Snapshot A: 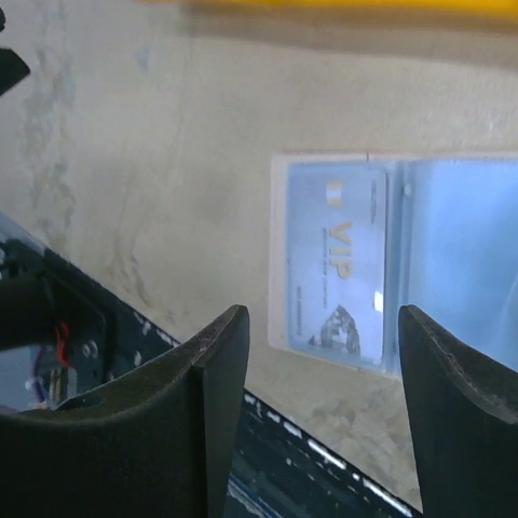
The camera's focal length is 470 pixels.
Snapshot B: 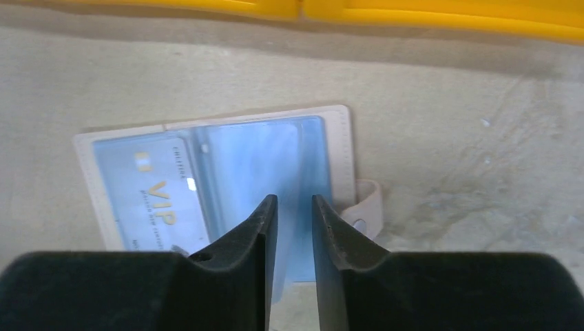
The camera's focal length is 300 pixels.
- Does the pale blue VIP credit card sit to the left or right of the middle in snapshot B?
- Left.
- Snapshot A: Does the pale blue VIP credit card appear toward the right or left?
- Right.
